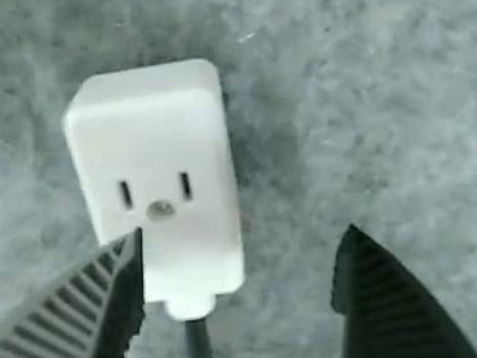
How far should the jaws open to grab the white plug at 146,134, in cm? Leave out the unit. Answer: 3.1
